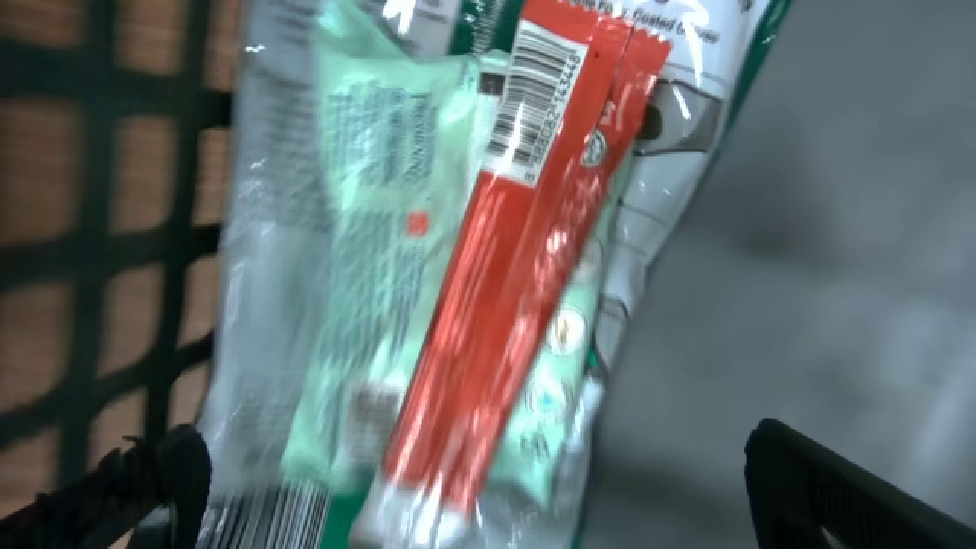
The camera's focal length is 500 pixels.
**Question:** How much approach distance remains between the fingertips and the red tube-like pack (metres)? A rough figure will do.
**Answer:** 0.05 m

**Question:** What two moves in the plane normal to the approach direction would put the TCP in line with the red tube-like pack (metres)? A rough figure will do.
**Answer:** right: 0.02 m; up: 0.07 m

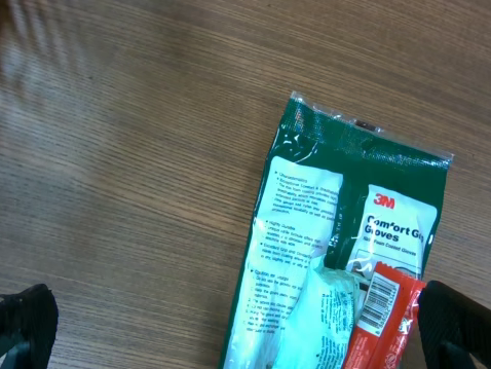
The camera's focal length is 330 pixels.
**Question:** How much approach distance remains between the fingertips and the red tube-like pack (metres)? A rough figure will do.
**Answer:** 0.06 m

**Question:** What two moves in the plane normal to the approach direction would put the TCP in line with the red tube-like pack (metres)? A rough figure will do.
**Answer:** right: 0.08 m; down: 0.08 m

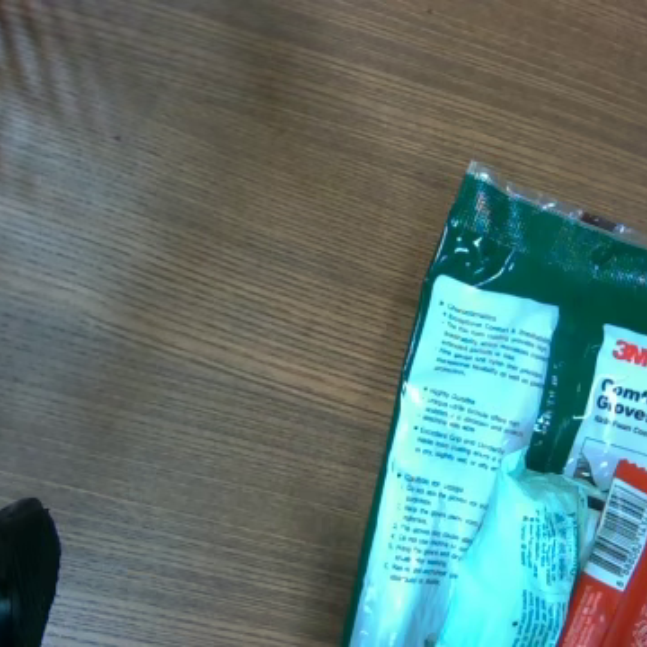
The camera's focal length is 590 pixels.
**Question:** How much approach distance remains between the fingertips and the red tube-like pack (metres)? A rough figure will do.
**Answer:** 0.06 m

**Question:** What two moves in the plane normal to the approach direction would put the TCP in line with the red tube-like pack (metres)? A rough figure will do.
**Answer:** right: 0.08 m; down: 0.08 m

